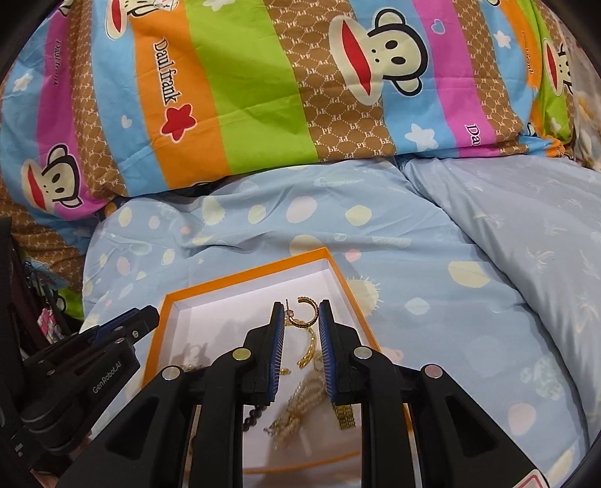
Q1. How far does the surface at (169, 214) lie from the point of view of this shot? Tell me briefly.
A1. 400 mm, roughly.

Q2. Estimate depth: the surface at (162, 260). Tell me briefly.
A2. Close to 399 mm.

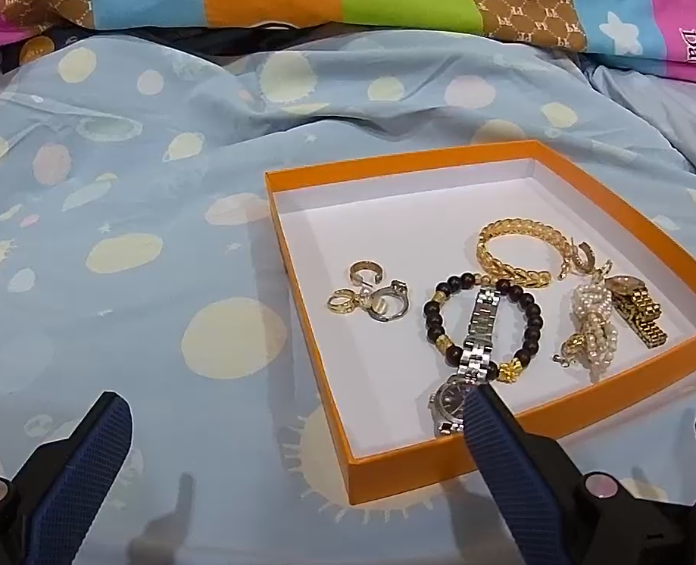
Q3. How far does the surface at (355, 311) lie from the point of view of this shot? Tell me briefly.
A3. 227 mm, roughly.

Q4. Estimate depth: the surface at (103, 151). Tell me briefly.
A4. Close to 405 mm.

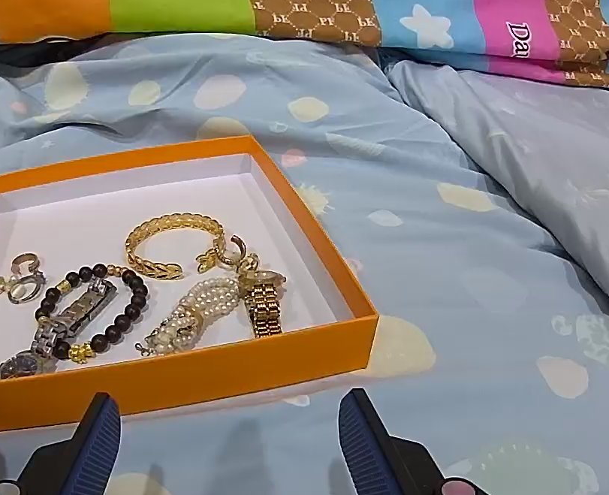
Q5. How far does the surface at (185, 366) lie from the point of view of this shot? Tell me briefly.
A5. 162 mm, roughly.

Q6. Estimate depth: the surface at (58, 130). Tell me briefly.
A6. Close to 352 mm.

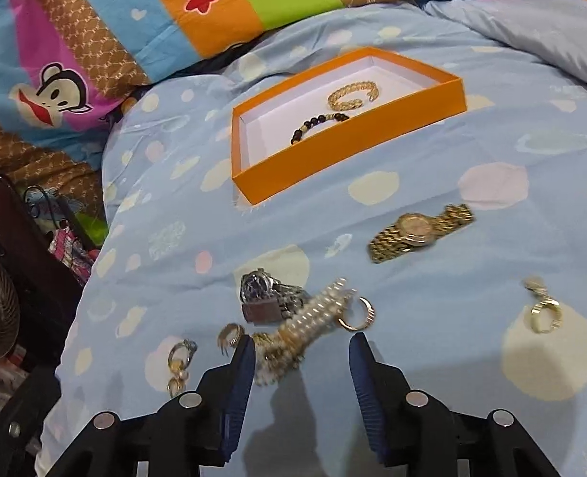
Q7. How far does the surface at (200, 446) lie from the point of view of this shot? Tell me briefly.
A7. 57 mm, roughly.

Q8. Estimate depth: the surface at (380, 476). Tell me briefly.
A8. Close to 85 mm.

